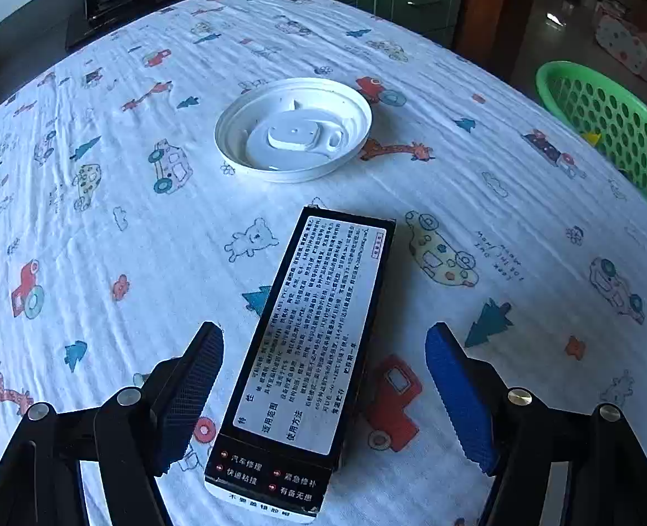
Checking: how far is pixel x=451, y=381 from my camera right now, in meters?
Its depth is about 0.094 meters.

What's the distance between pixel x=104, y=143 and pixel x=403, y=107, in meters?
Approximately 0.235 meters.

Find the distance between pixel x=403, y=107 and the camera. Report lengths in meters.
Roughly 0.225 meters from the viewpoint.

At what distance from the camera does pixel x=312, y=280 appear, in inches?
5.5 inches or so.

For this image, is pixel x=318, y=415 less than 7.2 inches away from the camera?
Yes

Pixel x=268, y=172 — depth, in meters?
It's about 0.170 meters away.

